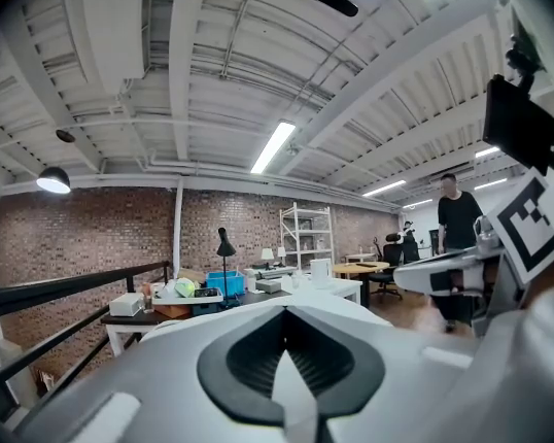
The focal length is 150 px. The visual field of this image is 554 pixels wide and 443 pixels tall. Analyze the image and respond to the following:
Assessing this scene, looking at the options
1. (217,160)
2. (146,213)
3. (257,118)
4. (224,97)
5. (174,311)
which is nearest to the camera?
(174,311)

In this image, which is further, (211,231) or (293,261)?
(293,261)

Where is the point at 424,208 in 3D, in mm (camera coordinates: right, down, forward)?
(5215, -525, 4256)

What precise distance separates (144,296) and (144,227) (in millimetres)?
2302

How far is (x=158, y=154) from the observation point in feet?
8.042

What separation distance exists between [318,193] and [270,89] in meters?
3.036

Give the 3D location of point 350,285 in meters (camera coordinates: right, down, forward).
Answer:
(0.588, 0.511, 1.111)

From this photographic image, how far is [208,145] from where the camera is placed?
255.8 cm

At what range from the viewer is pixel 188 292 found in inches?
29.26

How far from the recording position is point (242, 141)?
2.562 m

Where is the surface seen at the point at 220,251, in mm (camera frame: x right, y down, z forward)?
(-386, 207, 1024)

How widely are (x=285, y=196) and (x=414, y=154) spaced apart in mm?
3284

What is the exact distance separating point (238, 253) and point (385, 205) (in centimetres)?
573.1

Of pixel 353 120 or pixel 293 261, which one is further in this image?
pixel 293 261

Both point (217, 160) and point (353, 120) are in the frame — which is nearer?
point (353, 120)

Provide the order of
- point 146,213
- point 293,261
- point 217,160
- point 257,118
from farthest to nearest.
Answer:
point 293,261
point 217,160
point 146,213
point 257,118

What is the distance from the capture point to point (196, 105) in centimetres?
170.7

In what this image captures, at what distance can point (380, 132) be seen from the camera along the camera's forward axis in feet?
7.633

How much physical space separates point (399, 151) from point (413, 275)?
3.409 meters

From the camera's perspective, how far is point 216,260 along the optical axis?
9.318 ft

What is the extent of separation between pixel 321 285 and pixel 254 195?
271.8 centimetres

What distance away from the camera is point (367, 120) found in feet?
6.821

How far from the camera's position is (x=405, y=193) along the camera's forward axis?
4.528 meters
